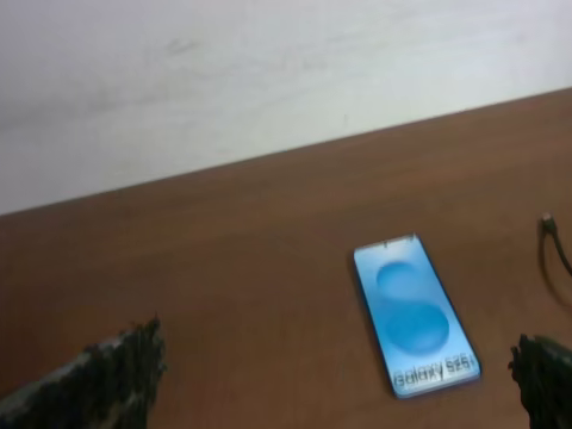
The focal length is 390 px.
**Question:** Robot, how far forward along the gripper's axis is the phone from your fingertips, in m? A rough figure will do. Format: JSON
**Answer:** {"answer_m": 0.21}

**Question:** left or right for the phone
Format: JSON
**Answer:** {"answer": "right"}

